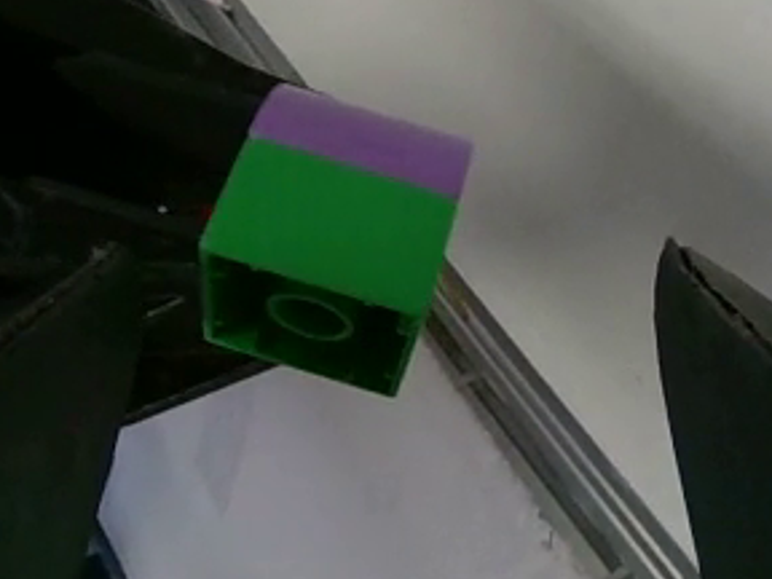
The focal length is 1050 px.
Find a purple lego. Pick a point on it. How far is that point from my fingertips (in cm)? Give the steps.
Where the fingertips would meet: pixel (398, 266), depth ≈ 14.9 cm
Purple lego: pixel (296, 119), depth ≈ 15.4 cm
Forward = object depth − fingertip depth = 15.4 − 14.9 = 0.5 cm
Right of the fingertips ≈ -1.5 cm
Down from the fingertips ≈ -2.1 cm
Total distance = √(forward² + right² + down²) = √(0.5² + (-1.5)² + (-2.1)²) = 2.6 cm
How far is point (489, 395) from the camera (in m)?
0.41
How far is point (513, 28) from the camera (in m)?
0.36
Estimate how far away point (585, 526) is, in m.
0.38
